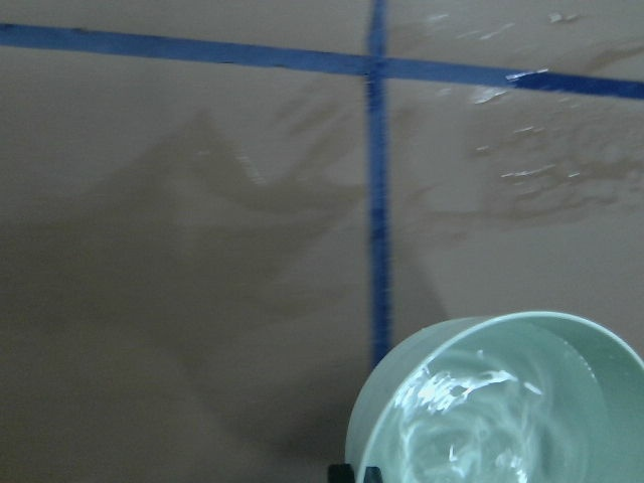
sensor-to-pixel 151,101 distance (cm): 20.9
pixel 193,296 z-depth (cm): 21.3
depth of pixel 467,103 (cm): 23.3
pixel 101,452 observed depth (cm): 20.5
